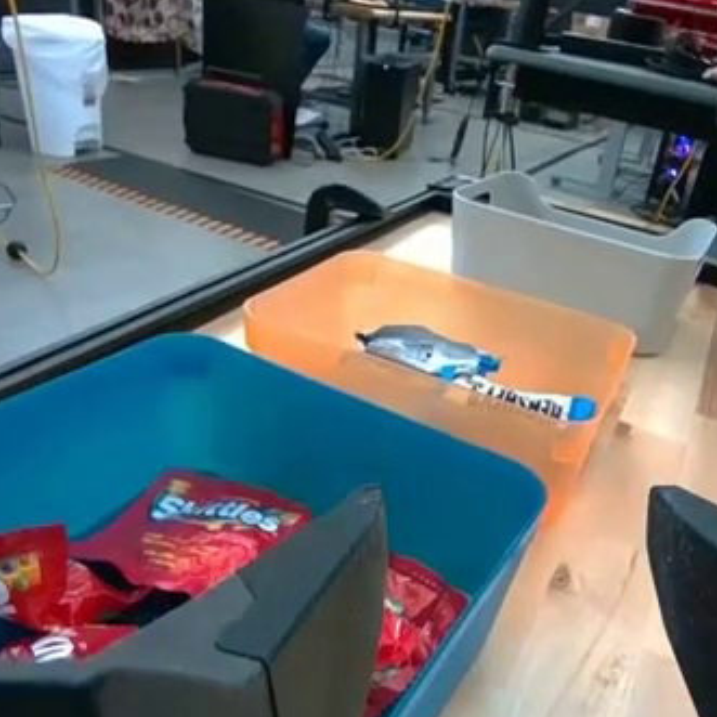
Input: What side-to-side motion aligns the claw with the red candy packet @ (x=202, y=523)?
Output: Just about 11.3 cm to the left.
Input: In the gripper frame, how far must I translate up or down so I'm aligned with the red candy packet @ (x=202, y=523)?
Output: About 9.1 cm down.
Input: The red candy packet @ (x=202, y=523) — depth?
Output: Maybe 28.3 cm.
